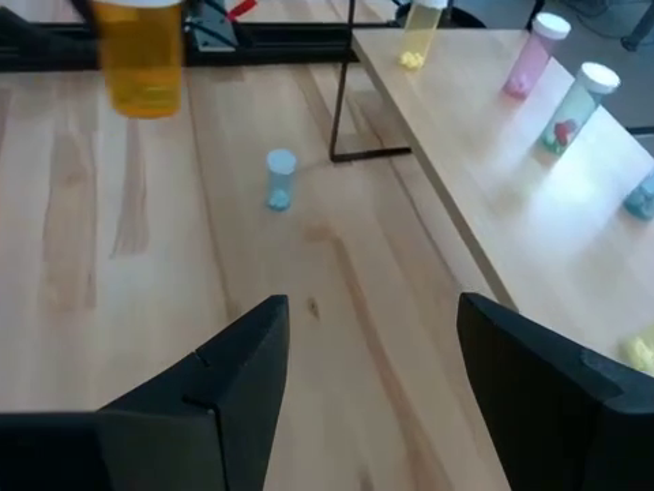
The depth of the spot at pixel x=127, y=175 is 45 cm.
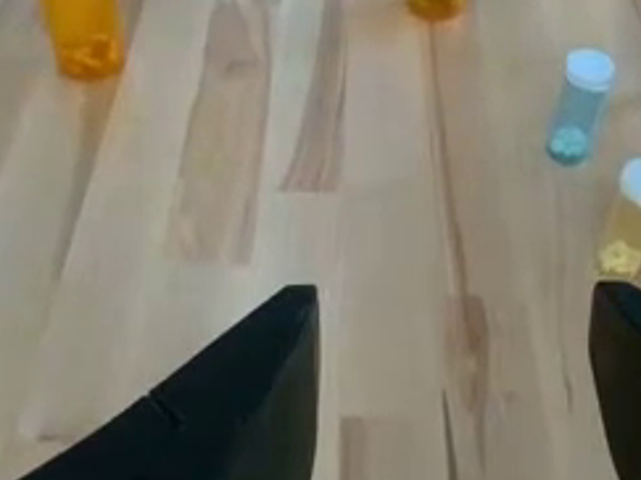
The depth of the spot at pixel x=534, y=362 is 38 cm.
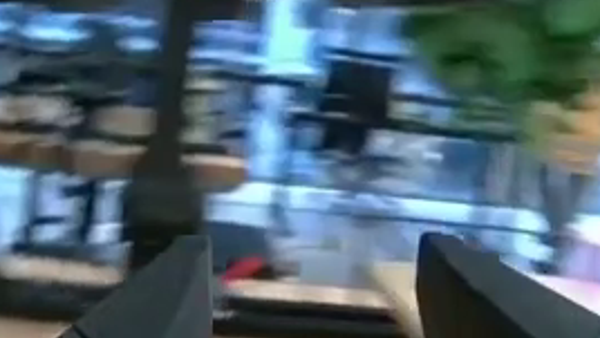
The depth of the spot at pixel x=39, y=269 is 83 cm.
